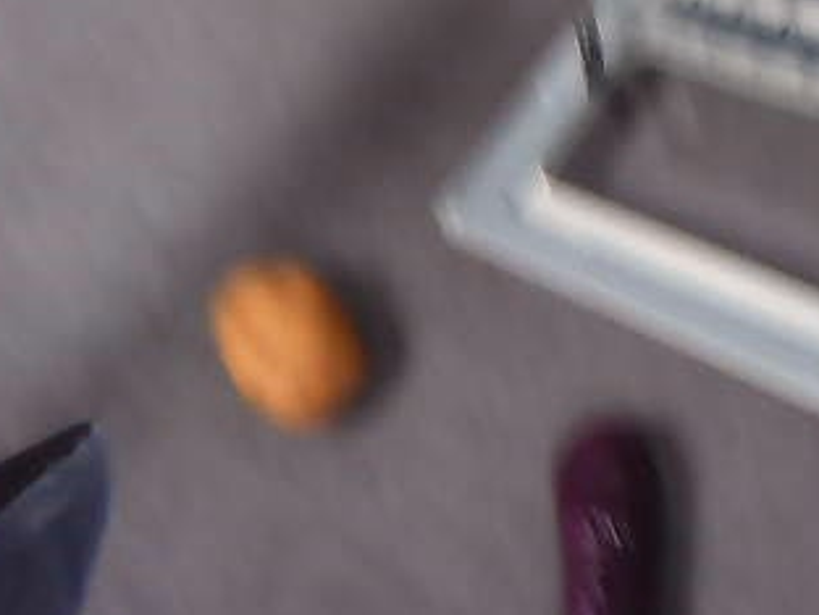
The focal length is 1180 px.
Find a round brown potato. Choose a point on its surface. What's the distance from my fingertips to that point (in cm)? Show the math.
Where the fingertips would meet: pixel (529, 452), depth ≈ 13.4 cm
Round brown potato: pixel (290, 345), depth ≈ 54.3 cm
Forward = object depth - fingertip depth = 54.3 - 13.4 = 40.9 cm
Right of the fingertips ≈ -11.0 cm
Down from the fingertips ≈ 3.0 cm
Total distance = √(forward² + right² + down²) = √(40.9² + (-11.0)² + 3.0²) = 42.5 cm
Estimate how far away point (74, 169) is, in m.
0.713
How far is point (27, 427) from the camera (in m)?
0.635
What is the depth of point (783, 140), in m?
0.571
